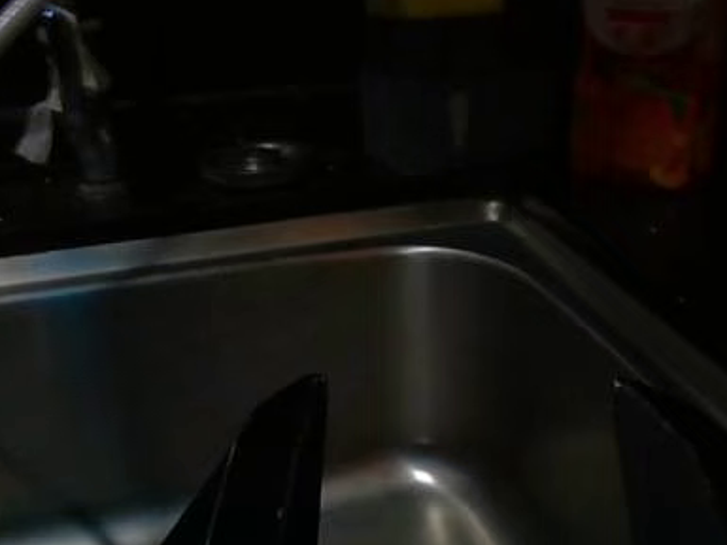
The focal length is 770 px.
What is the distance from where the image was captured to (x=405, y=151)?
0.524 meters

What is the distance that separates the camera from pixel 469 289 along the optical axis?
18.59 inches

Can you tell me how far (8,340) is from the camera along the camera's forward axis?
1.486 feet

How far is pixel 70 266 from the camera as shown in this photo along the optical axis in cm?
46.2

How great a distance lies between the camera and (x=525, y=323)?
0.434 meters

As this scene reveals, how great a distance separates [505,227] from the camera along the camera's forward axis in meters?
0.486

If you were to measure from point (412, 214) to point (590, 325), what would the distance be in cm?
16.6

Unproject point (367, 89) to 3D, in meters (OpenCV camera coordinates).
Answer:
(0.004, -0.129, 0.535)

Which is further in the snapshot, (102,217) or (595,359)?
(102,217)

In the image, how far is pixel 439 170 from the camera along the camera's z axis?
1.725ft

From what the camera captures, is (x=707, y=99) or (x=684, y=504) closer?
(x=684, y=504)

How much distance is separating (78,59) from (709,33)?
0.369 metres

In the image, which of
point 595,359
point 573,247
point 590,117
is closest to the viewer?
point 595,359

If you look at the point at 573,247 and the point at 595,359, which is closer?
the point at 595,359

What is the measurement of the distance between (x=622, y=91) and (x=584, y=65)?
32 mm

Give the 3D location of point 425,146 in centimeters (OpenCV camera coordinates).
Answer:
(4.4, -8.7, 51.9)

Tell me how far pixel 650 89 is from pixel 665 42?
2.9 cm

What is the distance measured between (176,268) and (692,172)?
0.327 meters

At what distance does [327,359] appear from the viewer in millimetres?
505

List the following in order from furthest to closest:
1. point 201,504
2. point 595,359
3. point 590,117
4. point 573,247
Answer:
point 590,117 > point 573,247 > point 595,359 > point 201,504

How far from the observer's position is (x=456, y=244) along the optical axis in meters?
0.481

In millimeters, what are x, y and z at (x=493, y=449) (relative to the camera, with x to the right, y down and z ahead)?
(86, 116, 490)

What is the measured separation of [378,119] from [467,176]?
74mm
